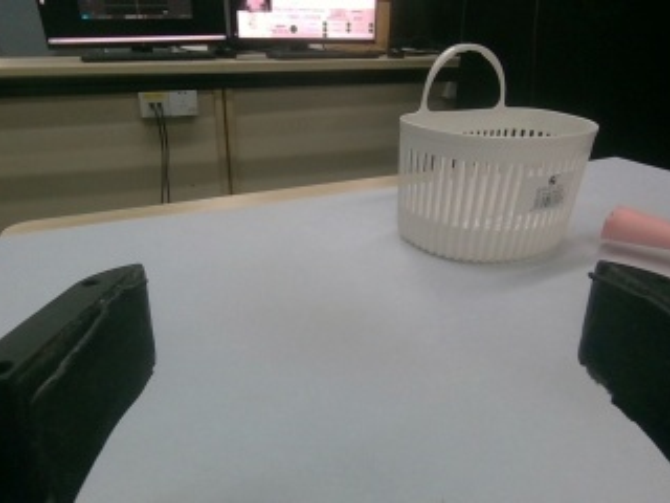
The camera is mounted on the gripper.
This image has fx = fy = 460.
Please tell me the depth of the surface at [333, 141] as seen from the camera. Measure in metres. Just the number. 1.67
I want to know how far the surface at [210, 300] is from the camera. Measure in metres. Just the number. 0.30
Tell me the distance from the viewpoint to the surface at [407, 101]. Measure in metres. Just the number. 1.70
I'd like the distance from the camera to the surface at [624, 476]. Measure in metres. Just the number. 0.19
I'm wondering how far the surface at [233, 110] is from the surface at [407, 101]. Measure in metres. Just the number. 0.65
